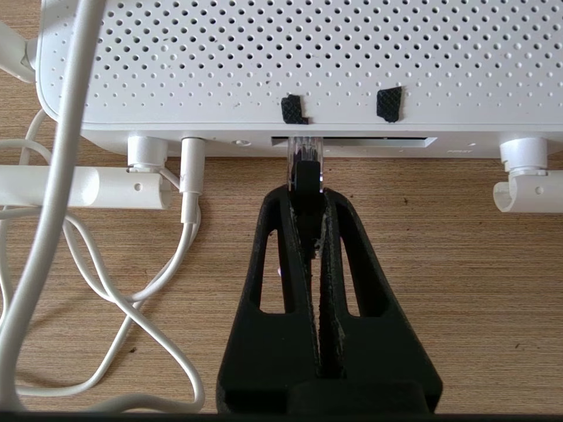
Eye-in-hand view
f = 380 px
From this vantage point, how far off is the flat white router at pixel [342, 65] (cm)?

12.2 centimeters

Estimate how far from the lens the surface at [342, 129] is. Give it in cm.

12.2 centimeters

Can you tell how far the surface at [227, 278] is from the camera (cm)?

14.9 centimeters

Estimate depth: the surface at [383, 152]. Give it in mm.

147 millimeters

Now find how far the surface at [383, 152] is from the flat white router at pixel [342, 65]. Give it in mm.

40 millimeters

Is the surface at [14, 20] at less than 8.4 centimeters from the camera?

no

